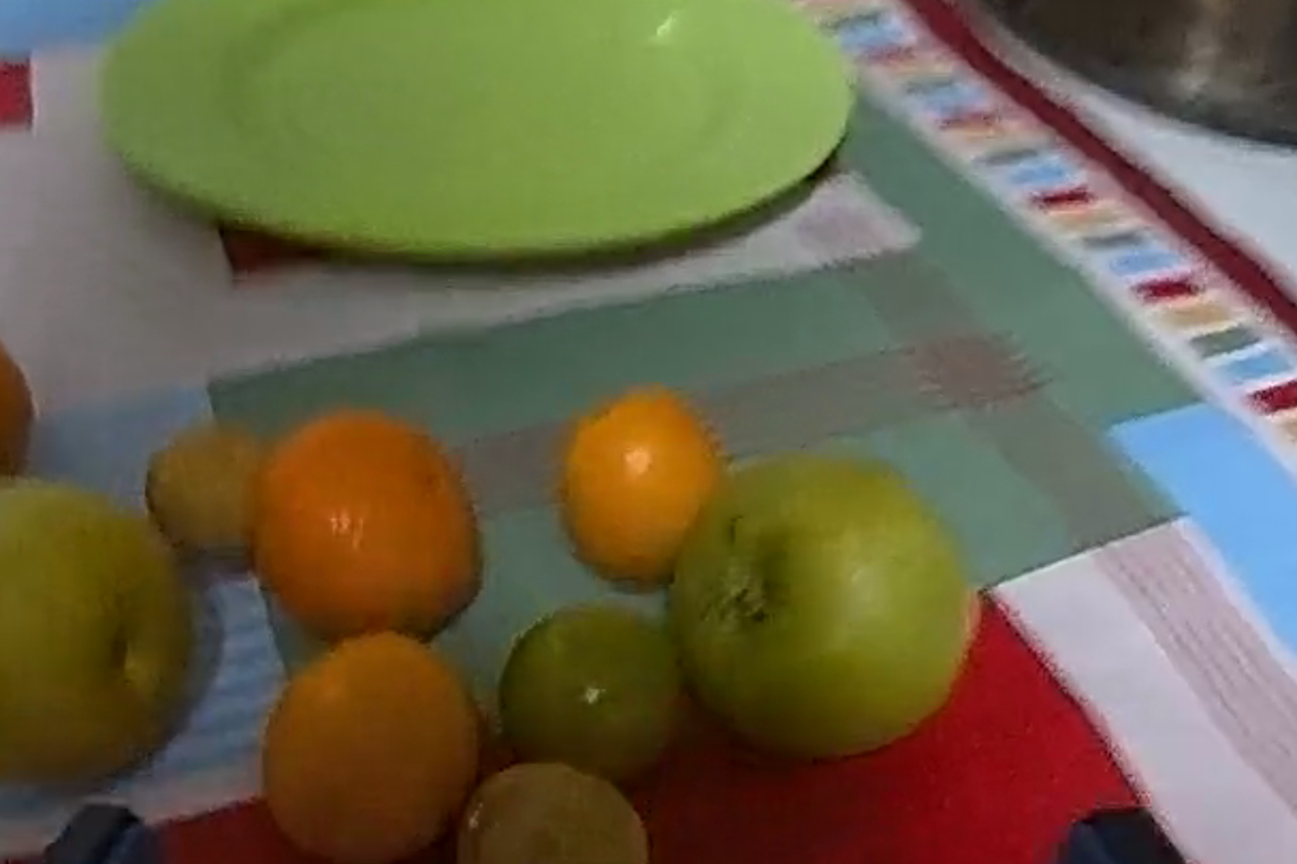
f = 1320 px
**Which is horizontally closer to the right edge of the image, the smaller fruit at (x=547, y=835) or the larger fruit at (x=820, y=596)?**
the larger fruit

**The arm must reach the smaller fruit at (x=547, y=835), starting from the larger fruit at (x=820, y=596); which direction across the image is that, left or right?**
left

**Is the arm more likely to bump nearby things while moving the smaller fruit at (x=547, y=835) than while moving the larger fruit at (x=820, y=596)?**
no

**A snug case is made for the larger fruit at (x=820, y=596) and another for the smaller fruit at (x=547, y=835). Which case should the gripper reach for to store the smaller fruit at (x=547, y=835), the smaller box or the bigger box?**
the smaller box

